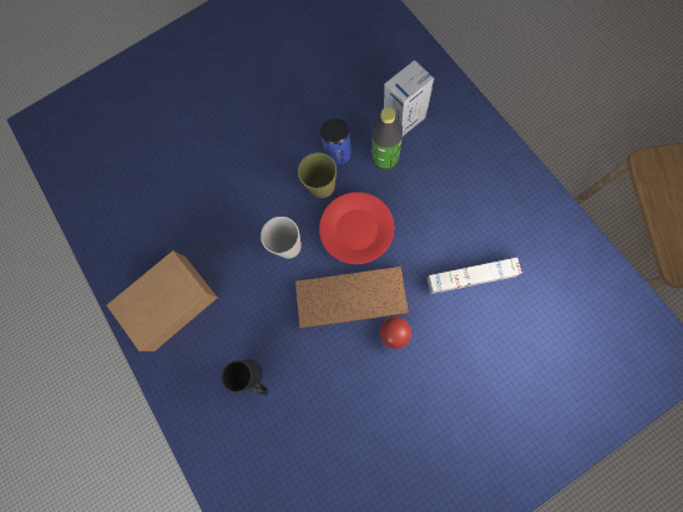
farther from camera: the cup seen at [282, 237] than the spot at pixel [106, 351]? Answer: nope
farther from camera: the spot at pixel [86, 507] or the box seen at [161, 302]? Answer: spot at pixel [86, 507]
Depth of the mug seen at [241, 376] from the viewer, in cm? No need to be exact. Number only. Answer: 103
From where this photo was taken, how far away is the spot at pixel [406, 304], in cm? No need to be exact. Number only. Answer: 102
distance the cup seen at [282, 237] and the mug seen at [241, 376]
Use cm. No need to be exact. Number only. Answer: 34
